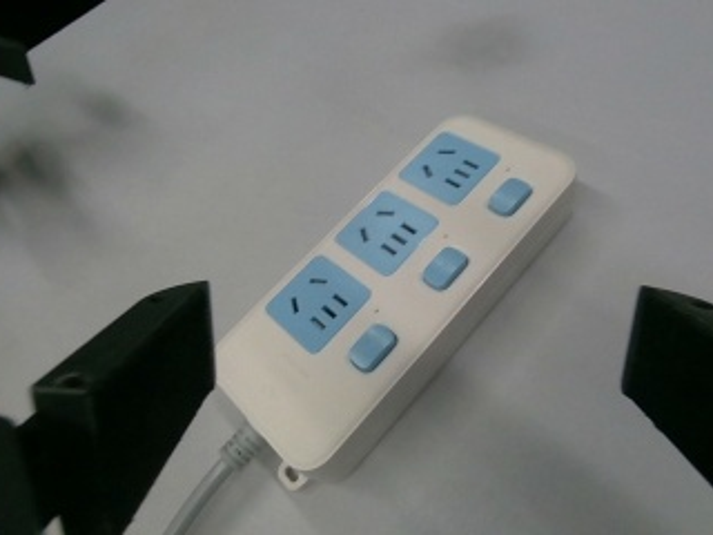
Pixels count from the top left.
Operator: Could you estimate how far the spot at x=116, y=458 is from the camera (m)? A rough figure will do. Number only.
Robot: 0.07
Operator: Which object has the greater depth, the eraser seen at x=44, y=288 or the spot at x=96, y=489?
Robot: not in this picture
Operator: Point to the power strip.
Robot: x=399, y=277
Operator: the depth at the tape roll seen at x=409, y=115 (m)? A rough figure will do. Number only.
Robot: not in frame
